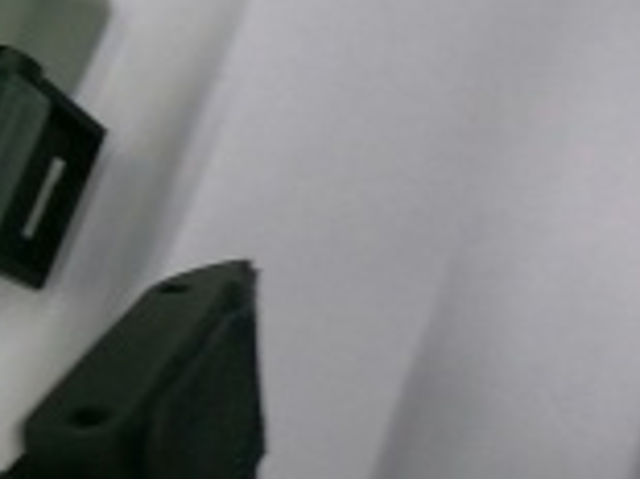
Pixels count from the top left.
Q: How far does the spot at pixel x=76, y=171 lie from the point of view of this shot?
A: 0.143 meters
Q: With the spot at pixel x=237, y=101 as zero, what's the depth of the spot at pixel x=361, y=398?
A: -0.021 meters
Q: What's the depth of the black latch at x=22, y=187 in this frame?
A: 0.134 meters
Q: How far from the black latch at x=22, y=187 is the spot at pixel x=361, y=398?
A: 0.055 meters
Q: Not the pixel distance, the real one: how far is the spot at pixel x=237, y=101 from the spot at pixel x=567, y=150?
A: 0.053 meters
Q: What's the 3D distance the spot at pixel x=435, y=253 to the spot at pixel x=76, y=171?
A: 0.055 meters
